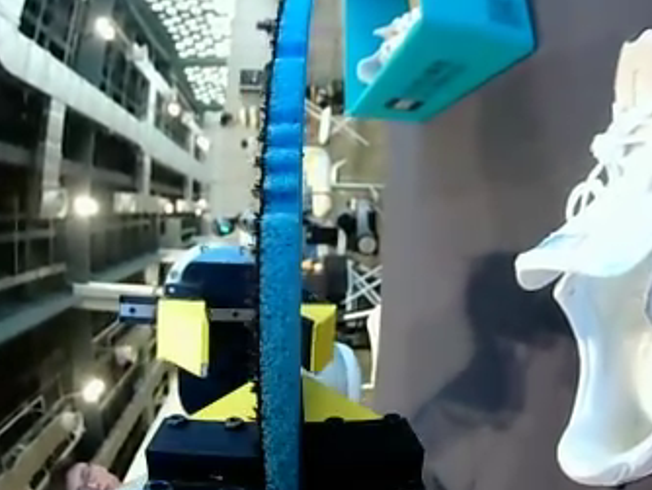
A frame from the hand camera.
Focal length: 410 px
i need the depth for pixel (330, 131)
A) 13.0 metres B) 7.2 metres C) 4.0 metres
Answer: C) 4.0 metres
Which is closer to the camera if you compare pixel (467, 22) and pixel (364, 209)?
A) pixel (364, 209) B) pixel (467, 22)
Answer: B) pixel (467, 22)
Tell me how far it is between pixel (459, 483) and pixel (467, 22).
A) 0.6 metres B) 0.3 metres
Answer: A) 0.6 metres
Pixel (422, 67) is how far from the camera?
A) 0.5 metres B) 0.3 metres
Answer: A) 0.5 metres
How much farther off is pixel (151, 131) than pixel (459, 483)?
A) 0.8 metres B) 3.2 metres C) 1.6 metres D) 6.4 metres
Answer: D) 6.4 metres
